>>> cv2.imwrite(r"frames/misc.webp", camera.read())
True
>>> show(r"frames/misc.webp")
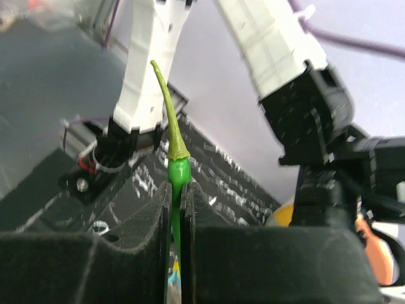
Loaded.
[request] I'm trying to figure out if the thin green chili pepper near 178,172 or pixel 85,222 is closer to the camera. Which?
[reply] the thin green chili pepper near 178,172
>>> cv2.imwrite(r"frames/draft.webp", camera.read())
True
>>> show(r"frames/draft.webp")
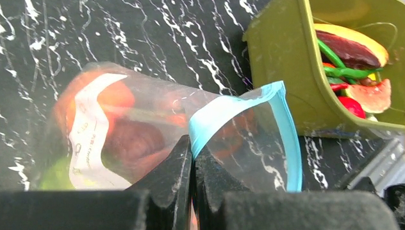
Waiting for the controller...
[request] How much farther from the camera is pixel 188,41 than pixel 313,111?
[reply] 0.082 m
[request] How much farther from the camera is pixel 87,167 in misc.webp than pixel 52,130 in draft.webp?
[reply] 0.159 m
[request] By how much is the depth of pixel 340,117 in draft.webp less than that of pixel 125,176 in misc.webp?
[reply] 0.179 m
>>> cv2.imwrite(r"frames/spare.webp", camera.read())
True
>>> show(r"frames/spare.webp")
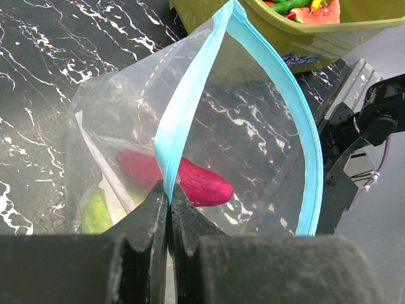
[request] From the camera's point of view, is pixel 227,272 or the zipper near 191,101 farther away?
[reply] the zipper near 191,101
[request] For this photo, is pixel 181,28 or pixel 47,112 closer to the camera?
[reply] pixel 47,112
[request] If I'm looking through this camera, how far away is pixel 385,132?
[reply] 0.456 m
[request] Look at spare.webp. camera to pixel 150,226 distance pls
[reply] 0.085 m
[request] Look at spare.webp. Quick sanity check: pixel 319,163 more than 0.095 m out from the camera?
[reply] yes
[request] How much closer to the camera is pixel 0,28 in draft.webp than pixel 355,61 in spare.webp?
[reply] 0.400 m
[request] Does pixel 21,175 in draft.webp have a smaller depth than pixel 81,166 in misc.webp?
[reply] yes
